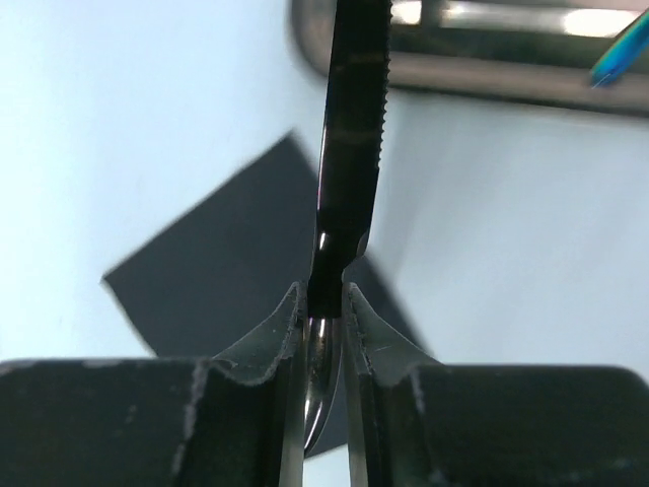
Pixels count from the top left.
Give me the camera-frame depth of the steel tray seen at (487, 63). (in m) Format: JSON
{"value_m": 0.205}
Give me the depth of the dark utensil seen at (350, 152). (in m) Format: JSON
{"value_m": 0.131}
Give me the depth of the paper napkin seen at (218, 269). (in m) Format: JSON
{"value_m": 0.281}
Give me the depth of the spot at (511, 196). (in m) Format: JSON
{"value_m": 0.216}
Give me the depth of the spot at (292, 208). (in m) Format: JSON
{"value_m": 0.254}
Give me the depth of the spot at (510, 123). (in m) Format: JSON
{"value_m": 0.208}
